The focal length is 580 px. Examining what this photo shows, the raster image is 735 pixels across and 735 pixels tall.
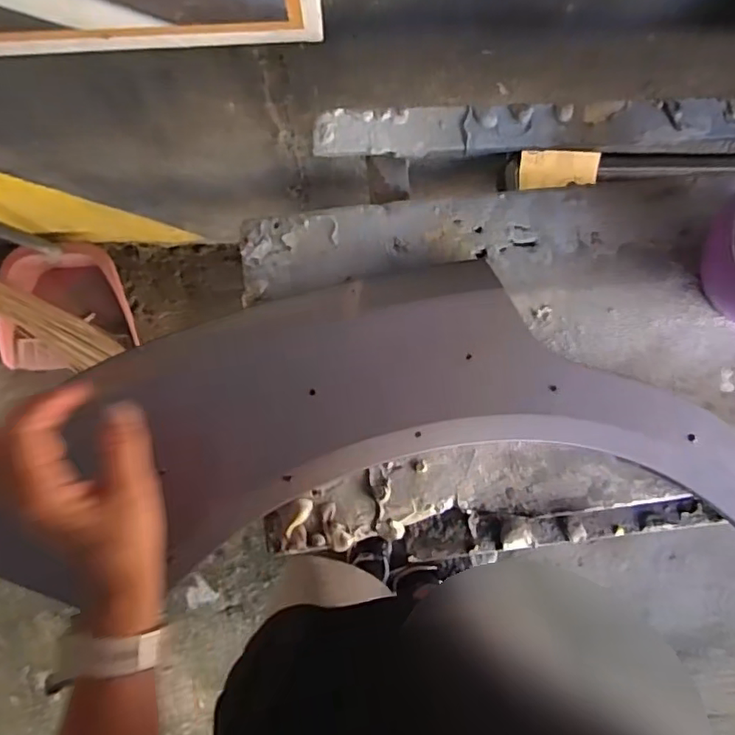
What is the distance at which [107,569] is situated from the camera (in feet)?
1.268

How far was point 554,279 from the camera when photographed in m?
0.569

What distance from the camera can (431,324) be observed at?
0.575 metres

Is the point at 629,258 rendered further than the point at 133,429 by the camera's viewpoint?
Yes

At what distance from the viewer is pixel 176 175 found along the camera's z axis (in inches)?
42.03

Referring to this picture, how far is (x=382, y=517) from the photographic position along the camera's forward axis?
54.7cm

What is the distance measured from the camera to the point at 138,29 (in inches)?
23.12

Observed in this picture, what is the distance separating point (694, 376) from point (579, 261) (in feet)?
0.528

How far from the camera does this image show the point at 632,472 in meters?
0.554

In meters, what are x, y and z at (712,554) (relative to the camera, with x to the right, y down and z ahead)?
(0.883, 0.476, 1.434)

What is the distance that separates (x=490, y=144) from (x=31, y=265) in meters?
1.222

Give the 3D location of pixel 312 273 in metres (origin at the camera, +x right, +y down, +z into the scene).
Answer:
(-0.053, -0.093, 0.573)

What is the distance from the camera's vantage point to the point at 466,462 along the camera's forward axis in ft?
1.809

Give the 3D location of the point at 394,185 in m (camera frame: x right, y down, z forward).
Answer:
(0.030, -0.191, 0.606)

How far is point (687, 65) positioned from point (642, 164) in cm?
31.8

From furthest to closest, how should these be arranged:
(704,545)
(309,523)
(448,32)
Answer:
(704,545), (448,32), (309,523)

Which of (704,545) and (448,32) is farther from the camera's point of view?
(704,545)

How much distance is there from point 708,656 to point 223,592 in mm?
1240

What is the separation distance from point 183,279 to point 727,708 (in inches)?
69.01

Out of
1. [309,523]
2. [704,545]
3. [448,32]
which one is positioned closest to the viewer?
[309,523]

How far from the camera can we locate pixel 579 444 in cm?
55.3

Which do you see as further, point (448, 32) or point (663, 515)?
point (448, 32)

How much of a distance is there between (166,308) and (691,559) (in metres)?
1.482
